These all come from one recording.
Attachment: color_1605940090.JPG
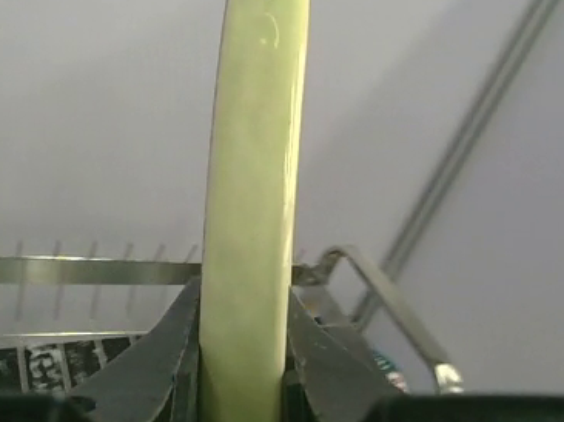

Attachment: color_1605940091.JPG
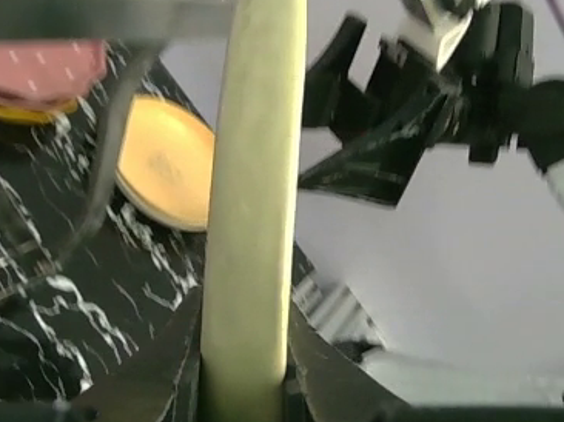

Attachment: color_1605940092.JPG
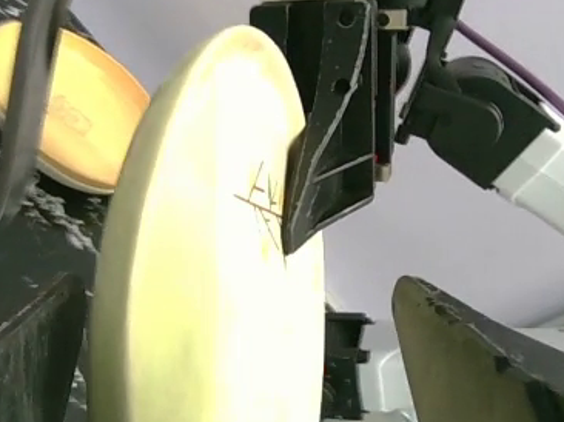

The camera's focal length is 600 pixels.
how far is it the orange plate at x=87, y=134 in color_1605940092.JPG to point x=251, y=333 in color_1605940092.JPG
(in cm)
It's about 44 centimeters.
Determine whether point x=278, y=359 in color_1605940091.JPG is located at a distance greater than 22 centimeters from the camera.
nope
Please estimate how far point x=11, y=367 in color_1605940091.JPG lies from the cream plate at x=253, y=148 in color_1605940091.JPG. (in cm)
Just about 49 centimeters.
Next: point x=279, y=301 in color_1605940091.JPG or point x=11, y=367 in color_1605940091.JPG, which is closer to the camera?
Point x=279, y=301 in color_1605940091.JPG is closest.
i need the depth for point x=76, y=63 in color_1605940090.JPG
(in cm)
64 centimeters or so.
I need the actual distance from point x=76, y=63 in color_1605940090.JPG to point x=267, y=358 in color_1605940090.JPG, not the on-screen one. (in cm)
Best guess: 61 centimeters.
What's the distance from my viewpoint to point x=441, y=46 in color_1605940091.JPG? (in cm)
Somewhere near 45 centimeters.
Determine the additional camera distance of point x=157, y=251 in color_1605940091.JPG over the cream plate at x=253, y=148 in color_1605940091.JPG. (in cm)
That's about 61 centimeters.
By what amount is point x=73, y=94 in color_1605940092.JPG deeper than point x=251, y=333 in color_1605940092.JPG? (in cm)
by 39 centimeters
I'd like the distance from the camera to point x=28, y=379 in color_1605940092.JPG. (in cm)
11 centimeters.
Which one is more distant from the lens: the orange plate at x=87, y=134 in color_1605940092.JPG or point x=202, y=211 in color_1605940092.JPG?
The orange plate at x=87, y=134 in color_1605940092.JPG, I'd say.
